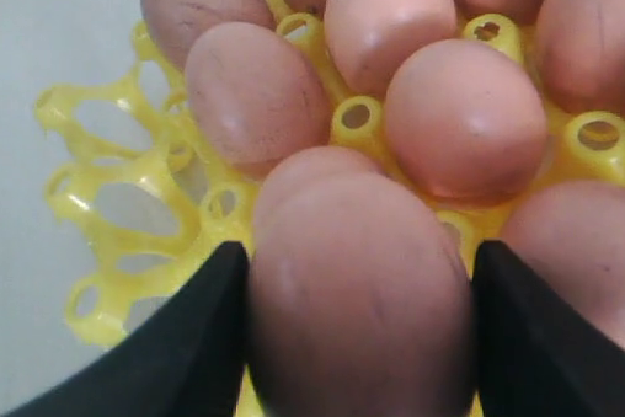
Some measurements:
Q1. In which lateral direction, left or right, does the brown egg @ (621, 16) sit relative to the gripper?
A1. right

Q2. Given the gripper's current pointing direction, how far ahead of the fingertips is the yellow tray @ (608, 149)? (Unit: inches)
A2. 1.1in

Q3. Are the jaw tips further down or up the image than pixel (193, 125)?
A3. down

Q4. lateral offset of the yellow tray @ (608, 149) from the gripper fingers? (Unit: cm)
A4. right 5.7cm

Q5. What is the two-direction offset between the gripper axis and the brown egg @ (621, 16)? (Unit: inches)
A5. right 2.4in and up 1.8in

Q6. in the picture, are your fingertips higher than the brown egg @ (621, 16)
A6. no

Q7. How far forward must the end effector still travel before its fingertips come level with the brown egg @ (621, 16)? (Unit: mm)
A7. 42mm

